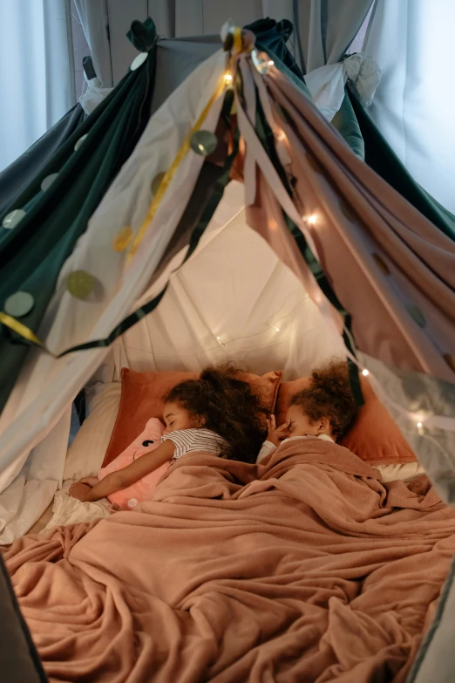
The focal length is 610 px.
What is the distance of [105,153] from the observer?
132 cm

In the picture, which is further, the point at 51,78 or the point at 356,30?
the point at 51,78

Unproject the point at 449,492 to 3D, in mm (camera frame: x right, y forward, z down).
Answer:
(412, 1133, 280)

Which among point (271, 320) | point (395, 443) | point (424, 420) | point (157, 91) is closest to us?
point (424, 420)

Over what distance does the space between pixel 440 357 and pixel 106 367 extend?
1.62 meters

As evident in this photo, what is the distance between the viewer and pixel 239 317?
237 centimetres

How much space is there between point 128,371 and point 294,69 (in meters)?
1.28

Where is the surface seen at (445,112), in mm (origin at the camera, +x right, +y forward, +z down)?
(818, 2287, -859)

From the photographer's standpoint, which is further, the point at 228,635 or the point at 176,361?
the point at 176,361

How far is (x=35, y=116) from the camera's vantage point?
270 centimetres

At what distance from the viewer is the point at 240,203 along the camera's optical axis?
1713 millimetres

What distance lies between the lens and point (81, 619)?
1.29 metres

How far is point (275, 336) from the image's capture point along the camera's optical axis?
2.36 meters

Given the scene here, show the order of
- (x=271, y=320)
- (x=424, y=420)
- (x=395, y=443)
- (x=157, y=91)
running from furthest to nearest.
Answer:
(x=271, y=320) > (x=395, y=443) > (x=157, y=91) > (x=424, y=420)

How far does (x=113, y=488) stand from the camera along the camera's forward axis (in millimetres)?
1924

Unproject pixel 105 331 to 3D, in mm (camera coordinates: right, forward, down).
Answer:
(-225, 1121, -18)

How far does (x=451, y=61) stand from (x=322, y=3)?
0.52m

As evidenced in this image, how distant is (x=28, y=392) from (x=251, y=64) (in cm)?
78

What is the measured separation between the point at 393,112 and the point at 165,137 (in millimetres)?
1402

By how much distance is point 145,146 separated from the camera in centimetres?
123

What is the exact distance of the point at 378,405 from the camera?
204 cm

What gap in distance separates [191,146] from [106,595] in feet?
3.20

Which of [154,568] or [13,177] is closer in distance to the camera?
[154,568]
